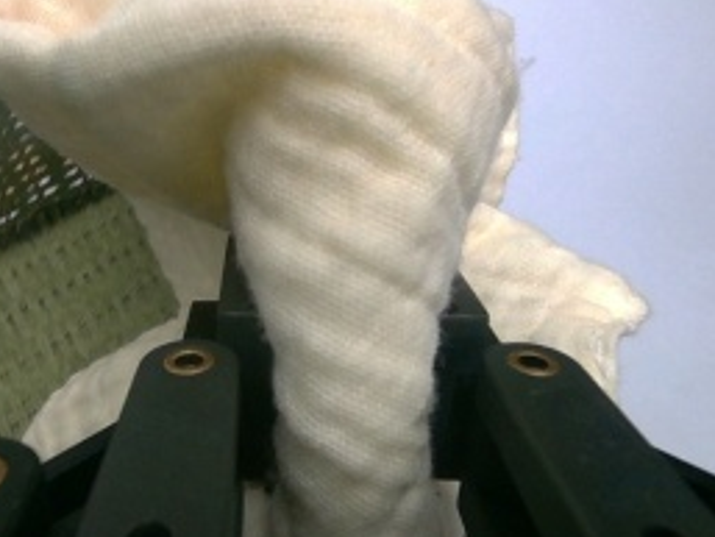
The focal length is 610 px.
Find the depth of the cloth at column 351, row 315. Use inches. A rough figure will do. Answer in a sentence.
In camera coordinates, the cloth at column 351, row 315 has a depth of 3 in.
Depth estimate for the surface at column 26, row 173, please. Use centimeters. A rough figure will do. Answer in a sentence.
The surface at column 26, row 173 has a depth from the camera of 33 cm.
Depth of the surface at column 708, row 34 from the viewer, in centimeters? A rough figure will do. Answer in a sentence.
Looking through the camera, the surface at column 708, row 34 is about 49 cm away.
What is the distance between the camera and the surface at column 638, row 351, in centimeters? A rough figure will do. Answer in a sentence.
The surface at column 638, row 351 lies at roughly 37 cm from the camera.
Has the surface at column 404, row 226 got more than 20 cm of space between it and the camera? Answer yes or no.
no
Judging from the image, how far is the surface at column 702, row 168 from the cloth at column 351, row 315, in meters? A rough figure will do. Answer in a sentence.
Between the surface at column 702, row 168 and the cloth at column 351, row 315, the distance is 0.43 m.
